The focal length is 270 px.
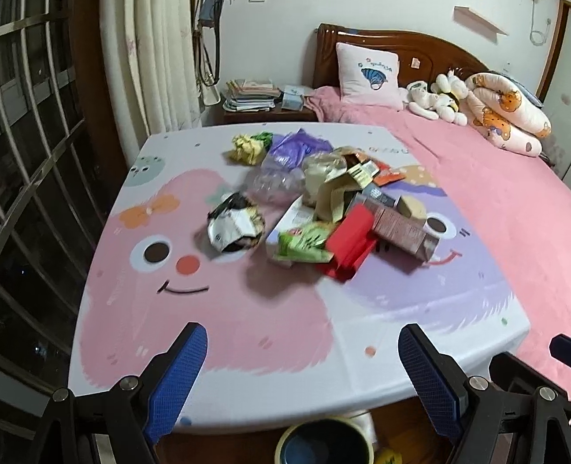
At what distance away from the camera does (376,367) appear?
0.253m

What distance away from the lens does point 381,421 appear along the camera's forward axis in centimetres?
70.3

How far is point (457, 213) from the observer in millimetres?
453

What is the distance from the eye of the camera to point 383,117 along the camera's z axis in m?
1.185

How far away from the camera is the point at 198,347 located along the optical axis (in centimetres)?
9.9

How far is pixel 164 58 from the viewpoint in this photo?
27.36 inches

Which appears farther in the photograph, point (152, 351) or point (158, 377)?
point (152, 351)

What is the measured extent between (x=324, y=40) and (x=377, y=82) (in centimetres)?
39.9

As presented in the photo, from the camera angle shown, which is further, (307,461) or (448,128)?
(448,128)

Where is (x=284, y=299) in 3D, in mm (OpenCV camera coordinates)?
(-1, 79, 313)

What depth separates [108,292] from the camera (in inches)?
11.97

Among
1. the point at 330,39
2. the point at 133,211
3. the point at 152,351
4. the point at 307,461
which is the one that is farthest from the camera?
the point at 330,39

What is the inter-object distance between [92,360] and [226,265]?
216mm

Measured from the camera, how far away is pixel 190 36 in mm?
823

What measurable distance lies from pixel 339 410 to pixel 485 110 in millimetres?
1960

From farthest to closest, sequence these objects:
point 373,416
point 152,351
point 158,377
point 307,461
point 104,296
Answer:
1. point 373,416
2. point 307,461
3. point 104,296
4. point 152,351
5. point 158,377

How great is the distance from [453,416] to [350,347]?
230 mm

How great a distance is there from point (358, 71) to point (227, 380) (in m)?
1.490

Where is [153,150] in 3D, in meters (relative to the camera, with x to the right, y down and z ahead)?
(-0.319, -0.204, 0.588)

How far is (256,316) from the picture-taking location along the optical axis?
29.6 centimetres

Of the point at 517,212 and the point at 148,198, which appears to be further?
the point at 517,212

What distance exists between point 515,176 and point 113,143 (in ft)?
5.834

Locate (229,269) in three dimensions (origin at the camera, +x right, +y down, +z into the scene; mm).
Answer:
(-72, 47, 343)
